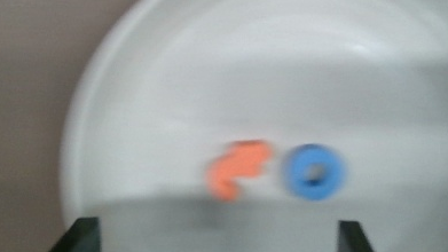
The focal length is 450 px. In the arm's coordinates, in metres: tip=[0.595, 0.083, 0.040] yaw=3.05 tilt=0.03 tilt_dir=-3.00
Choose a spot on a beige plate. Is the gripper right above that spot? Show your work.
Beige plate: pixel (398, 24)
Spot straight below the gripper: (224, 196)
Error right in the picture ≈ 0.076 m
Error up in the picture ≈ 0.076 m
Picture right, in the arm's axes = (cos(yaw), sin(yaw)) = (cos(3.05), sin(3.05)) = (-0.996, 0.091)
Picture up, in the arm's axes = (-sin(yaw), cos(yaw)) = (-0.091, -0.996)
Move = error right * picture right + error up * picture up = 0.076 * (-0.996, 0.091) + 0.076 * (-0.091, -0.996) = (-0.083, -0.069) m
Target = tip + move = (0.595, 0.083) + (-0.083, -0.069) = (0.512, 0.014) m
Length of the move = sqrt((-0.083)^2 + (-0.069)^2) = 0.108 m
Lined up (within 0.02 m)? 0.108 >= 0.02, so no
